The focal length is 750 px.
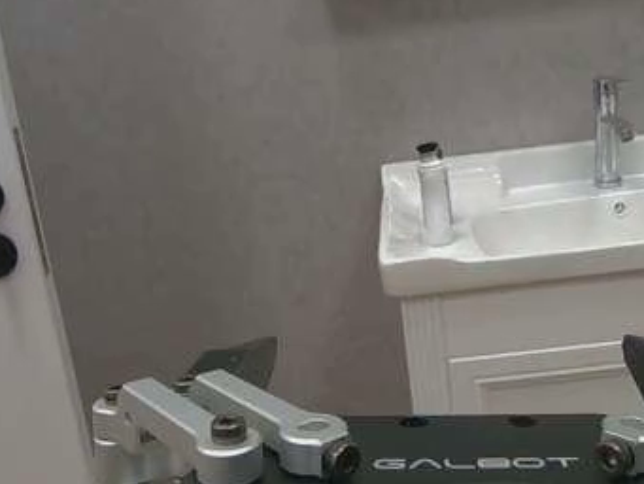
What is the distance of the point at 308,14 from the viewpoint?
128.4 centimetres

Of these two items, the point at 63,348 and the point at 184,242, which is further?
the point at 184,242

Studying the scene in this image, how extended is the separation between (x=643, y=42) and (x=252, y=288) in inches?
33.55

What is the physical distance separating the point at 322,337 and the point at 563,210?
1.742 ft

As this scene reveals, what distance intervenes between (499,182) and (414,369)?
0.470 m

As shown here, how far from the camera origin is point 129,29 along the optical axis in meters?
1.321

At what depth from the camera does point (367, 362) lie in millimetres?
1481

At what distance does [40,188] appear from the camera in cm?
137.9

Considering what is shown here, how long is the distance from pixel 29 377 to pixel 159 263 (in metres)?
0.571

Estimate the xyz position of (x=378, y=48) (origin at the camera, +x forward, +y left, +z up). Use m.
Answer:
(1.291, -0.100, 0.342)

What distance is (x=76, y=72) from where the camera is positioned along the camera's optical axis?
1.354 meters

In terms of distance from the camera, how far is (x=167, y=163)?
4.561ft

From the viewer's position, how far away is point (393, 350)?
1472mm

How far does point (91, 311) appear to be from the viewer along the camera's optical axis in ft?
4.905

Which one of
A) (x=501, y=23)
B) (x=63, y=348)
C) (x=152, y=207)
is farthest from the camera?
(x=152, y=207)

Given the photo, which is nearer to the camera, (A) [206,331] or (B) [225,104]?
(B) [225,104]

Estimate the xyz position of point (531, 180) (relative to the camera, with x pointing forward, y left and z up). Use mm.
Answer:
(1305, -378, 110)

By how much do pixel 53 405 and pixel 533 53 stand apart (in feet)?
3.038

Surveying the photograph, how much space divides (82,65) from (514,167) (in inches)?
31.05

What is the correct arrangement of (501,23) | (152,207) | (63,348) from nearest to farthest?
1. (63,348)
2. (501,23)
3. (152,207)

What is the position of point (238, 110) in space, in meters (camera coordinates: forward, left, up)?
(1.348, 0.146, 0.237)

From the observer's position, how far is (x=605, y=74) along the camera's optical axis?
49.94 inches

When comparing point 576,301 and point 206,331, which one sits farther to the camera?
point 206,331
